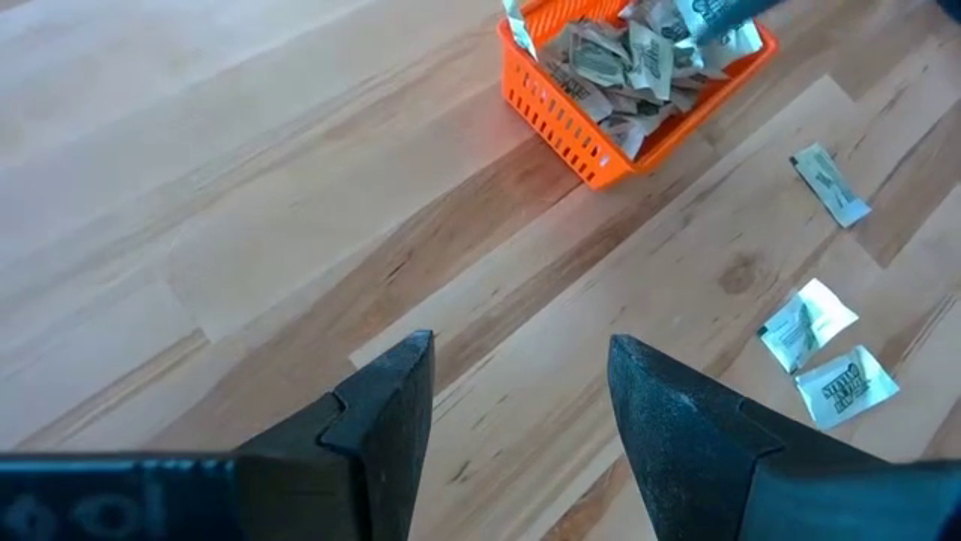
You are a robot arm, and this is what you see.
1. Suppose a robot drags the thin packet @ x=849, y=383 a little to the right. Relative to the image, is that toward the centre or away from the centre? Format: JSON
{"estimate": "away from the centre"}
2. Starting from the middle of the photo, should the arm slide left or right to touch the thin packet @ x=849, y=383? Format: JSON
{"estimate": "right"}
